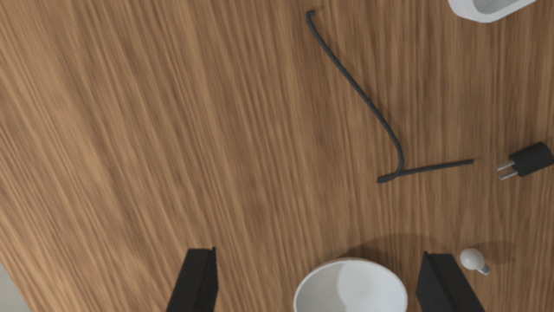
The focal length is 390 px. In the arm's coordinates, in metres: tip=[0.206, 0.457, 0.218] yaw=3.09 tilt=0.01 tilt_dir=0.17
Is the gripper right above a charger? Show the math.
Charger: pixel (528, 160)
Spot straight below the gripper: (299, 58)
Offset right in the picture ≈ 0.236 m
Offset up in the picture ≈ -0.095 m
Picture right, in the arm's axes = (cos(yaw), sin(yaw)) = (cos(3.09), sin(3.09)) = (-0.999, 0.052)
Picture up, in the arm's axes = (-sin(yaw), cos(yaw)) = (-0.052, -0.999)
Move = offset right × picture right + offset up × picture up = 0.236 × (-0.999, 0.052) + (-0.095) × (-0.052, -0.999) = (-0.231, 0.107) m
Target = tip + move = (0.206, 0.457) + (-0.231, 0.107) = (-0.025, 0.564) m
Distance to move = √((-0.231)² + 0.107²) = 0.255 m
Lined up (within 0.02 m)? 0.255 ≥ 0.02, so no
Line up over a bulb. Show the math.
Bulb: pixel (474, 261)
Spot straight below the gripper: (299, 58)
Offset right in the picture ≈ 0.210 m
Offset up in the picture ≈ -0.224 m
Picture right, in the arm's axes = (cos(yaw), sin(yaw)) = (cos(3.09), sin(3.09)) = (-0.999, 0.052)
Picture up, in the arm's axes = (-sin(yaw), cos(yaw)) = (-0.052, -0.999)
Move = offset right × picture right + offset up × picture up = 0.210 × (-0.999, 0.052) + (-0.224) × (-0.052, -0.999) = (-0.198, 0.235) m
Target = tip + move = (0.206, 0.457) + (-0.198, 0.235) = (0.008, 0.692) m
Distance to move = √((-0.198)² + 0.235²) = 0.307 m
Lined up already (within 0.02 m)? 0.307 ≥ 0.02, so no
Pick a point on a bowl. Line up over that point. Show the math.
Bowl: pixel (350, 289)
Spot straight below the gripper: (299, 58)
Offset right in the picture ≈ 0.075 m
Offset up in the picture ≈ -0.291 m
Picture right, in the arm's axes = (cos(yaw), sin(yaw)) = (cos(3.09), sin(3.09)) = (-0.999, 0.052)
Picture up, in the arm's axes = (-sin(yaw), cos(yaw)) = (-0.052, -0.999)
Move = offset right × picture right + offset up × picture up = 0.075 × (-0.999, 0.052) + (-0.291) × (-0.052, -0.999) = (-0.060, 0.295) m
Target = tip + move = (0.206, 0.457) + (-0.060, 0.295) = (0.146, 0.752) m
Distance to move = √((-0.060)² + 0.295²) = 0.301 m
Lined up already (within 0.02 m)? 0.301 ≥ 0.02, so no
